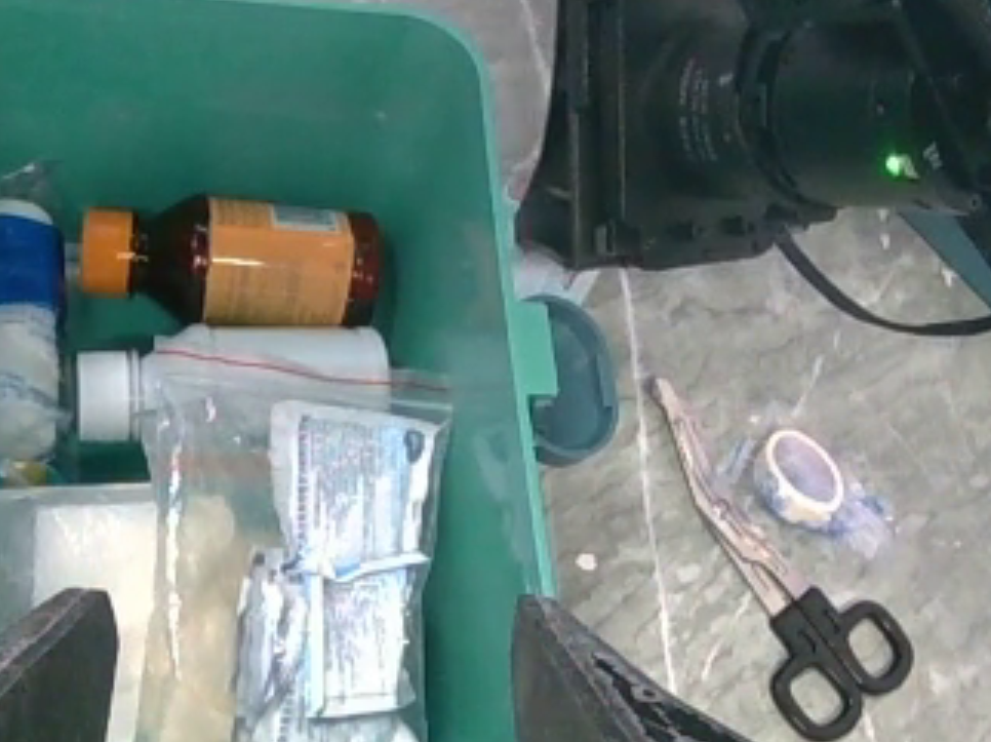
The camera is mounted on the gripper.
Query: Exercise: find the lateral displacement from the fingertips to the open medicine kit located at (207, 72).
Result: Probably 49 mm left.
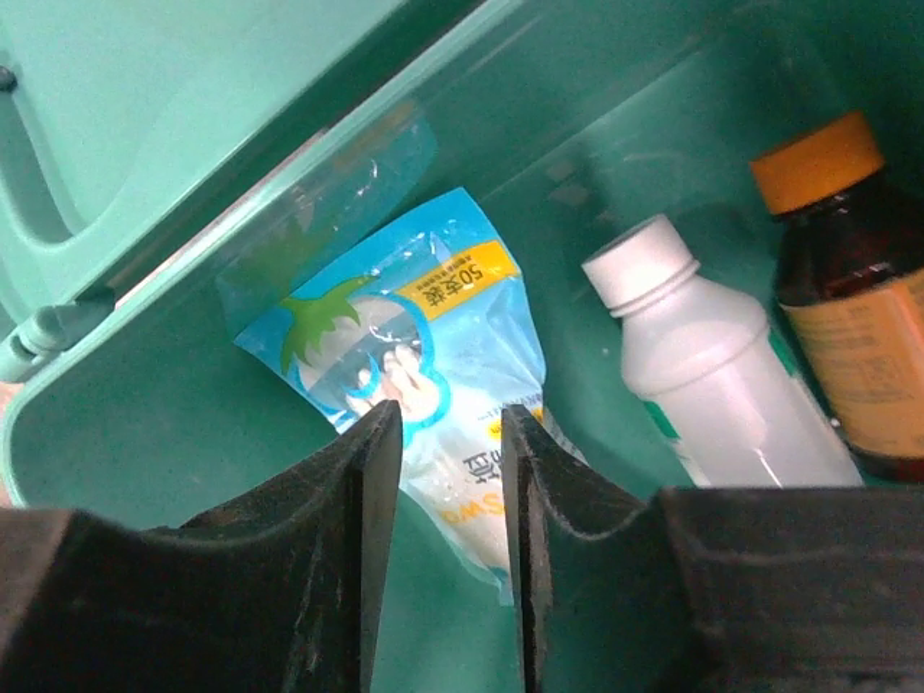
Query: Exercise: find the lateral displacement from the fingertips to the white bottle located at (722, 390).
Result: Probably 72 mm right.
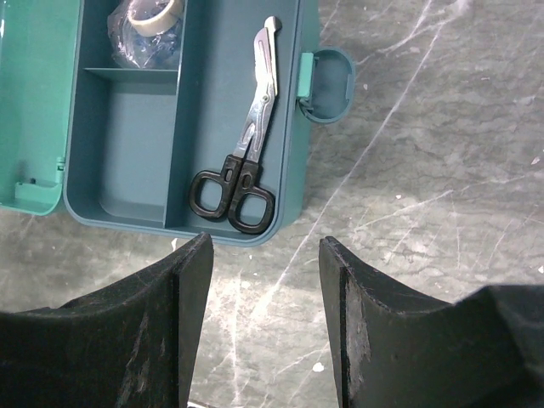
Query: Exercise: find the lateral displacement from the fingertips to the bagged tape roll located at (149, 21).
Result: Probably 85 mm left.
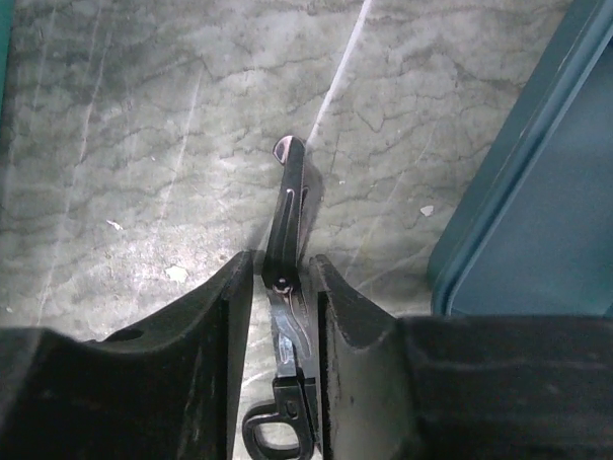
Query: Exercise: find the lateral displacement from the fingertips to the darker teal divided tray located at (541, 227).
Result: Probably 92 mm right.
